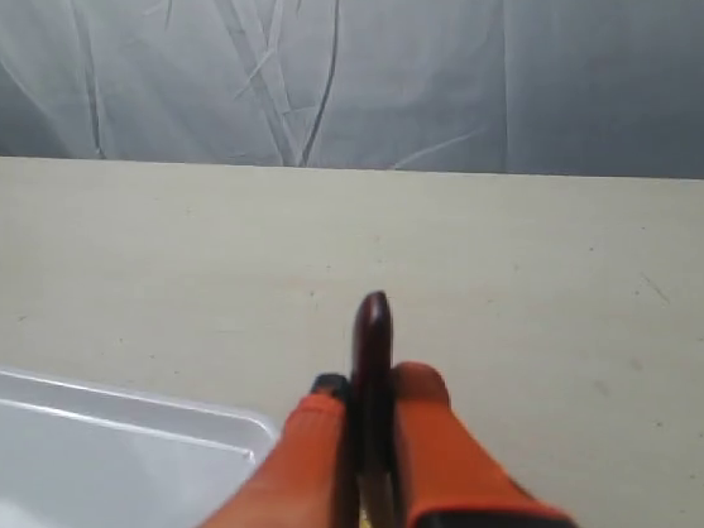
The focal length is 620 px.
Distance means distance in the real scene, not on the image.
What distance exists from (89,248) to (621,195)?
418mm

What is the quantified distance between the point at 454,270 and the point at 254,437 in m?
0.175

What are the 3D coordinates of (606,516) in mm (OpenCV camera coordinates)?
(109, 108, 269)

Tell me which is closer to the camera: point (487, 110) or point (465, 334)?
point (465, 334)

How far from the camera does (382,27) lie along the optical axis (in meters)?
0.591

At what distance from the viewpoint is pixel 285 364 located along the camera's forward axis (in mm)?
372

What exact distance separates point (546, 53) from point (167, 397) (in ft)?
1.414

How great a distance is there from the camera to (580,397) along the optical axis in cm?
32.1

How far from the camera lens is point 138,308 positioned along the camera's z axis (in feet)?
1.435

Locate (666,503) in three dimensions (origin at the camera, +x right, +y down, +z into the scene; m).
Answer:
(0.135, 0.103, 0.269)

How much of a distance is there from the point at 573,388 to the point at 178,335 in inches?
9.57

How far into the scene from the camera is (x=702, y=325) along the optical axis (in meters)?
0.348

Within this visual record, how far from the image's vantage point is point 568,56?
547mm

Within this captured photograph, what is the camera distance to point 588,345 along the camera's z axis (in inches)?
13.72

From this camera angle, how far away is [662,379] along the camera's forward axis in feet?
1.058

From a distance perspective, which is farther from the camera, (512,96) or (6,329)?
(512,96)

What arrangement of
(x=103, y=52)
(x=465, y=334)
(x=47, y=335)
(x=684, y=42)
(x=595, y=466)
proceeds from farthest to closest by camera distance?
(x=103, y=52)
(x=684, y=42)
(x=47, y=335)
(x=465, y=334)
(x=595, y=466)

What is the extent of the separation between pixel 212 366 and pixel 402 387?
0.290 metres

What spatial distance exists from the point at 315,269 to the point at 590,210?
0.206 m

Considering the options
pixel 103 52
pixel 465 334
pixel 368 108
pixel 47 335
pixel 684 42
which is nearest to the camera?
pixel 465 334

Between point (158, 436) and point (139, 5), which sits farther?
point (139, 5)

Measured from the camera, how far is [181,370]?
0.382 m

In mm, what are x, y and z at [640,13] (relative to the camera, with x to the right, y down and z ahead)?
(236, -206, 507)
